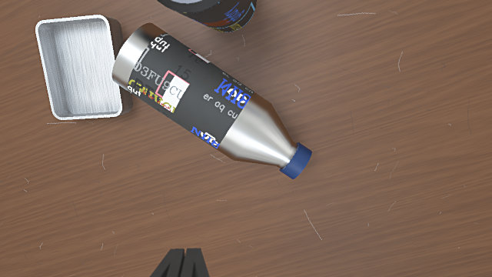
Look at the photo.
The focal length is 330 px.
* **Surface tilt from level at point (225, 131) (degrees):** 11
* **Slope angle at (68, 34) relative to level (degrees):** 0
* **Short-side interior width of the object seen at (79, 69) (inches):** 2.5
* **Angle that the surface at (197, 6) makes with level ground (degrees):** 45
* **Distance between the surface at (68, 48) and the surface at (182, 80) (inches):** 5.5
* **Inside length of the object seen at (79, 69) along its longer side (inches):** 3.3
